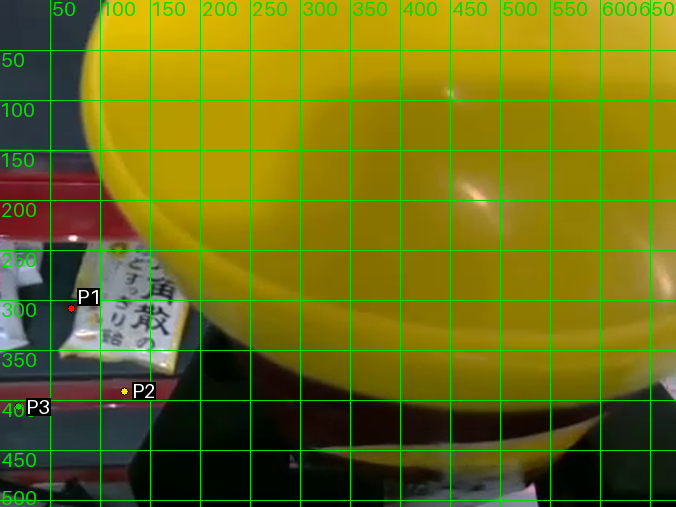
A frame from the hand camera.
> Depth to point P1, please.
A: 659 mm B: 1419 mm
A: 659 mm
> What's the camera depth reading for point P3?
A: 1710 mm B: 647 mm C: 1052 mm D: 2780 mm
B: 647 mm
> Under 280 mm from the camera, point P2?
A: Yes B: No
B: No
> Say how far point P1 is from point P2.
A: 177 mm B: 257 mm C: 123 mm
C: 123 mm
